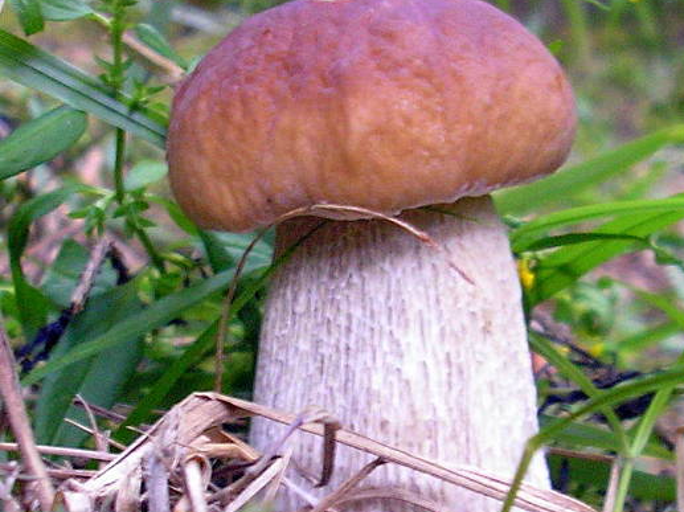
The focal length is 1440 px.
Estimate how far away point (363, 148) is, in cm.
30.8
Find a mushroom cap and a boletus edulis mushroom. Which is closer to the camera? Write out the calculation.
Mushroom cap: pixel (367, 109), depth ≈ 30.8 cm
Boletus edulis mushroom: pixel (367, 275), depth ≈ 34.1 cm
Compare the depths: 30.8 < 34.1
Closer: mushroom cap
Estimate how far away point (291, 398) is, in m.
0.343
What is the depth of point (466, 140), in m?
0.312
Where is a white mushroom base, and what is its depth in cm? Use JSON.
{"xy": [402, 367], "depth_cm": 33.7}
